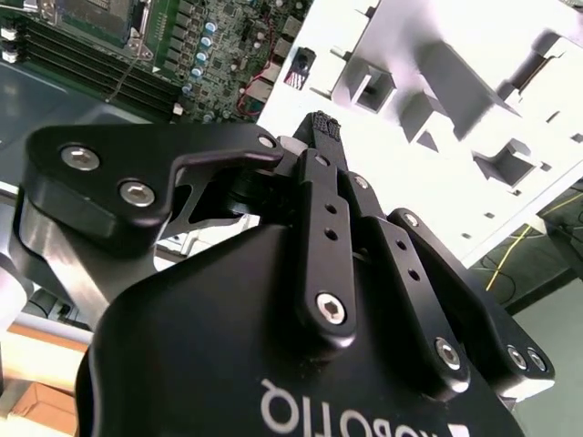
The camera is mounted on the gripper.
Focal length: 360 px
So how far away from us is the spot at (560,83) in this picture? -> 31.3 centimeters
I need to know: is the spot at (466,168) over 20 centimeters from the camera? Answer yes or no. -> Yes
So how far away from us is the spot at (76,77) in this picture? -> 33.4 centimeters
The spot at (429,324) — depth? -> 8.0 centimeters
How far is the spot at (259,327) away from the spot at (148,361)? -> 2.1 centimeters
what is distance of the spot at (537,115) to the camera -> 33.5 centimeters
